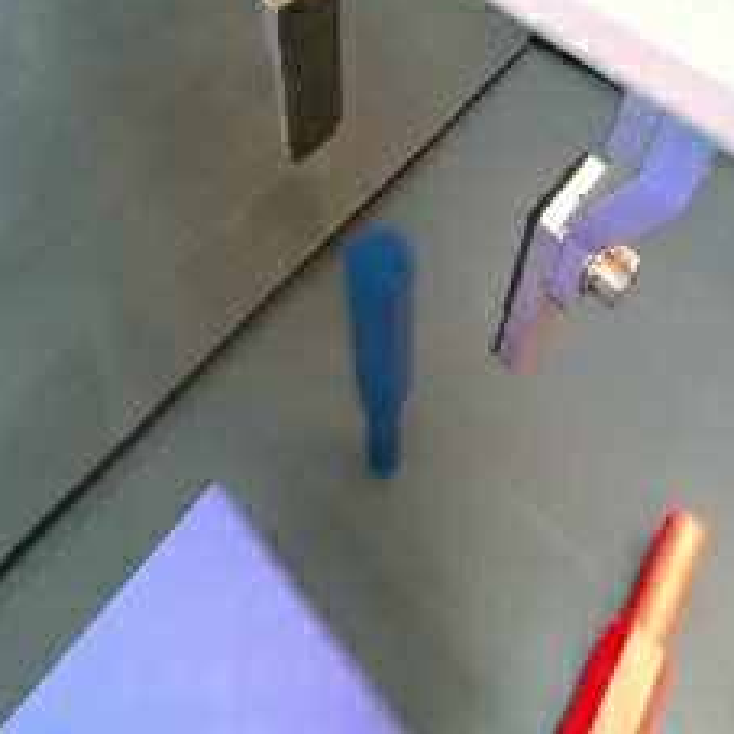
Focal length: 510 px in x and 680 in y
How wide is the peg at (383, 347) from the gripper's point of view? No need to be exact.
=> 2 centimeters
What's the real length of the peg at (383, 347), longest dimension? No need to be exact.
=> 10 centimeters
